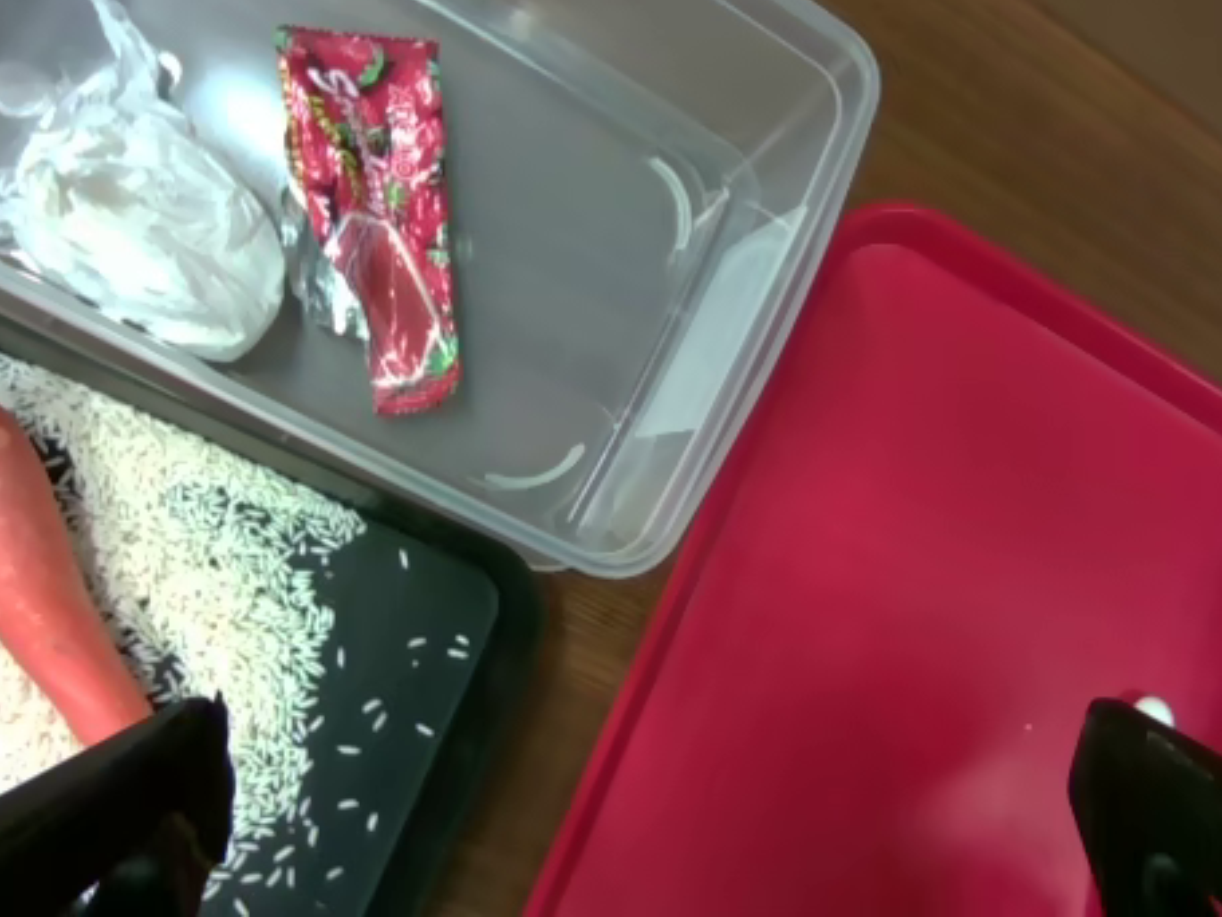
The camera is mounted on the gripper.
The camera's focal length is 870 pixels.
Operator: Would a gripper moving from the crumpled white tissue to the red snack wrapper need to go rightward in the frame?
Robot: Yes.
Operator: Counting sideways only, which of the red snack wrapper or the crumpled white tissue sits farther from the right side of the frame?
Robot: The crumpled white tissue.
